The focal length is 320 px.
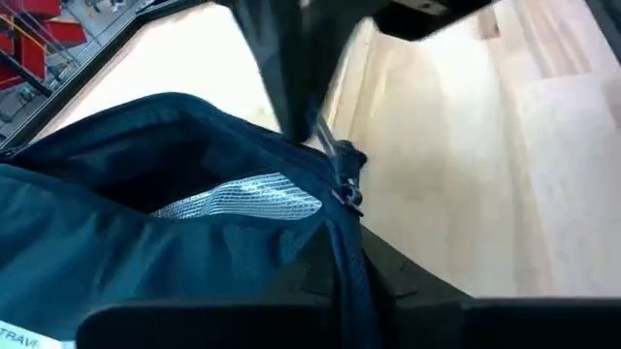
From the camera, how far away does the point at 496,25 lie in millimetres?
273

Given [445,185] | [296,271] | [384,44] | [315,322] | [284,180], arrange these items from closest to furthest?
1. [315,322]
2. [296,271]
3. [284,180]
4. [445,185]
5. [384,44]

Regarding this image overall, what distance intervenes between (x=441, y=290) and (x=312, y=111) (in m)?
0.10

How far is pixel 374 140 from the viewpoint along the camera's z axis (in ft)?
0.80

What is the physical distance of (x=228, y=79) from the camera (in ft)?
1.28

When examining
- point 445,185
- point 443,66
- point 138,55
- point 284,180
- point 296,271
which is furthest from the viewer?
point 138,55

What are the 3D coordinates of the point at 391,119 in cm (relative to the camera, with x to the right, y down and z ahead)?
(6.2, -4.6, 24.9)

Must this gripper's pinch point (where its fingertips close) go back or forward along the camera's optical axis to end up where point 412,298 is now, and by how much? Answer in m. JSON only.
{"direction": "back", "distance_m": 0.053}

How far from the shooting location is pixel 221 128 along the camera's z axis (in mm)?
180

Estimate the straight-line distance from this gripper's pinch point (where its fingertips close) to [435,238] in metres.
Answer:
0.09

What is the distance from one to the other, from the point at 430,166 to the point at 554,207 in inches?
2.80

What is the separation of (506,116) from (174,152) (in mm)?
224

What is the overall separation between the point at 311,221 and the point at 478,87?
0.559 ft

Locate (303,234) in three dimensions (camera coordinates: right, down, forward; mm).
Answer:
(-5, 31, 173)

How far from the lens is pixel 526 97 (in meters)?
0.22

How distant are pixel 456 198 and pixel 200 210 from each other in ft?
0.55

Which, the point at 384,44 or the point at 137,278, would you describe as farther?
the point at 384,44

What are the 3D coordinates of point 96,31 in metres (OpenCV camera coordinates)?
(-3.039, -2.052, 4.357)

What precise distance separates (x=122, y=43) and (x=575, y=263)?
0.81 meters

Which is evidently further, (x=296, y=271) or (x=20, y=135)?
(x=20, y=135)

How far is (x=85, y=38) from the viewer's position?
4.17 m

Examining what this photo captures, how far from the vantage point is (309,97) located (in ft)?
0.45

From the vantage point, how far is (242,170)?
0.19 metres

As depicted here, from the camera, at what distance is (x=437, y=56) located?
276 mm

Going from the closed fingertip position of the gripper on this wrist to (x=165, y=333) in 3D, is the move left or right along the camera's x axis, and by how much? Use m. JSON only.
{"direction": "left", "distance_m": 0.027}

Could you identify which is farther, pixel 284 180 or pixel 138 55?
pixel 138 55

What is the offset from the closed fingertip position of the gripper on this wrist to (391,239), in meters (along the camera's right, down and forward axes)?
(0.037, 0.018, 0.079)
